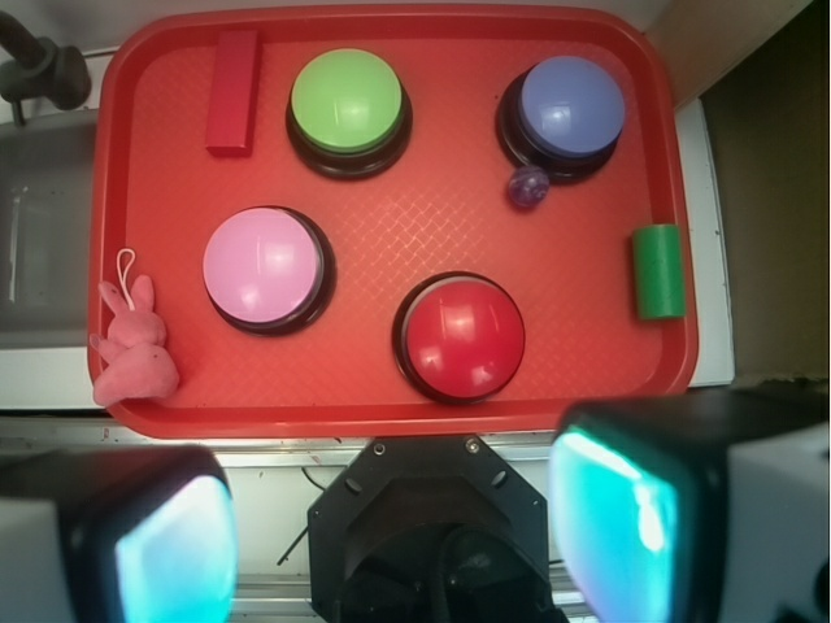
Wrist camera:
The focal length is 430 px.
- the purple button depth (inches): 10.7
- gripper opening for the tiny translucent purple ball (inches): 1.1
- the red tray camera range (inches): 11.4
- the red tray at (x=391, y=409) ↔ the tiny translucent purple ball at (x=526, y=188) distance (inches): 6.8
